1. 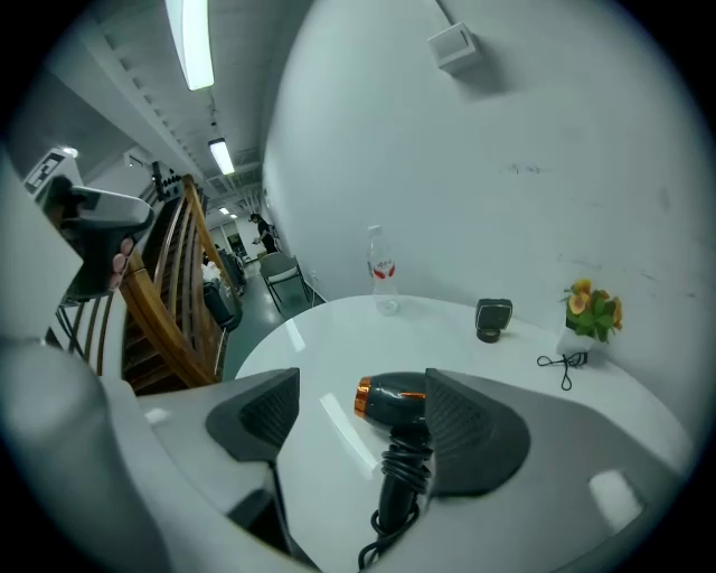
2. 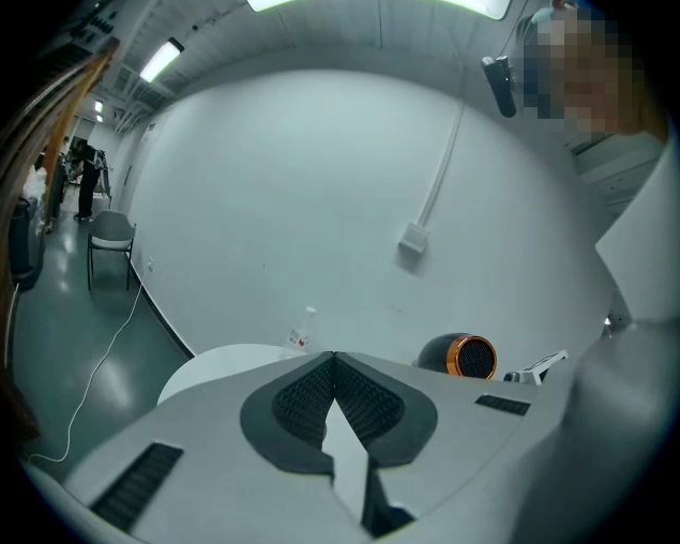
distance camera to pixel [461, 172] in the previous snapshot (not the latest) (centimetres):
29
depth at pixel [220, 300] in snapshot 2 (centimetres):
74
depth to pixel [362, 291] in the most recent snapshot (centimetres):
62
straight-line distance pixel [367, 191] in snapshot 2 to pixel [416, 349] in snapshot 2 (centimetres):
67
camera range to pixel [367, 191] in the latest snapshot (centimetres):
59
